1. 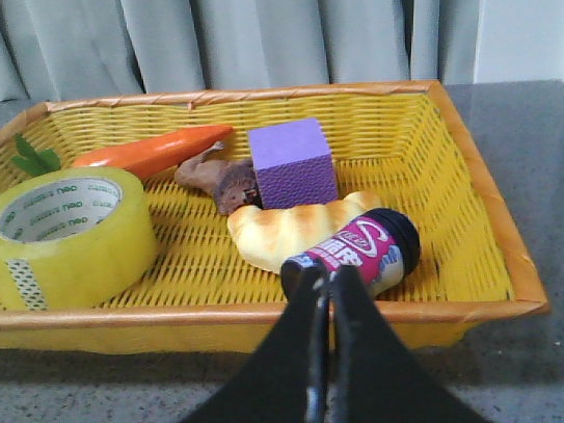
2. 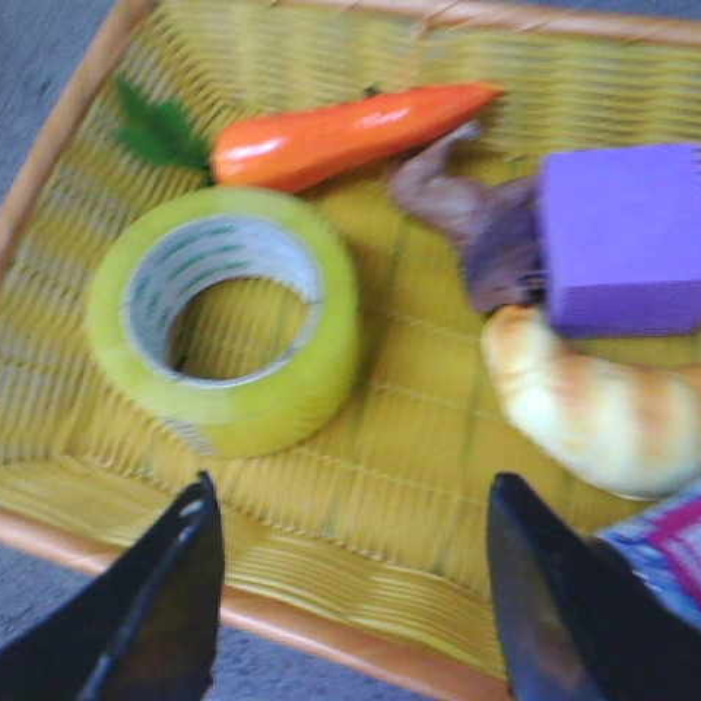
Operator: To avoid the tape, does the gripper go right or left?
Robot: Right.
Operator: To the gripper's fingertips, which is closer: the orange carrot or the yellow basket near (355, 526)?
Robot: The yellow basket.
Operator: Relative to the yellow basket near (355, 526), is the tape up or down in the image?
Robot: Up.
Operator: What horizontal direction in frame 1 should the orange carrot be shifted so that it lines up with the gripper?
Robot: Right.
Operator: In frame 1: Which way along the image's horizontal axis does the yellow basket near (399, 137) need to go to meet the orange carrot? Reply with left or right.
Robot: Left.
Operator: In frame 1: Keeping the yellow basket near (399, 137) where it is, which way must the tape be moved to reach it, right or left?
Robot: Right.
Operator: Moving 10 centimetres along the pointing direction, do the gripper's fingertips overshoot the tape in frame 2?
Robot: No.
